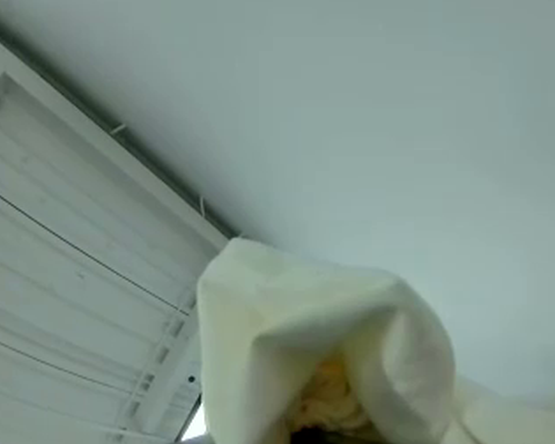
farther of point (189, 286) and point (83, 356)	Point (189, 286).
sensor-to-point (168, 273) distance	1.52 m.
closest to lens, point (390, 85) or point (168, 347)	Point (390, 85).
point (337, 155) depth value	0.82 m.
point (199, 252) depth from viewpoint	1.67 m.
